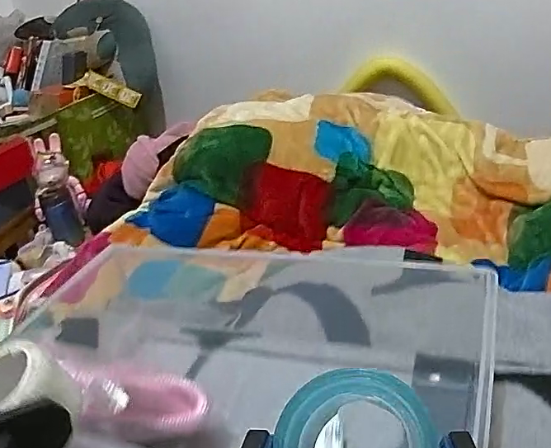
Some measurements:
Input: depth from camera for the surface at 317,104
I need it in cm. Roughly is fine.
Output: 87 cm
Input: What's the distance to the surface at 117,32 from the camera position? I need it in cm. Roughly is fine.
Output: 176 cm
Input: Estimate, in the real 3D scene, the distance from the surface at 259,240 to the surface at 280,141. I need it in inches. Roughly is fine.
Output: 6 in
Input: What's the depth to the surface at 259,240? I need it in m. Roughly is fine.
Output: 0.75 m
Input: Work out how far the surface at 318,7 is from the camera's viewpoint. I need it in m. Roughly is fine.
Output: 1.60 m
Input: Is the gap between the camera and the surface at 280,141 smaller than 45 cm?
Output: No
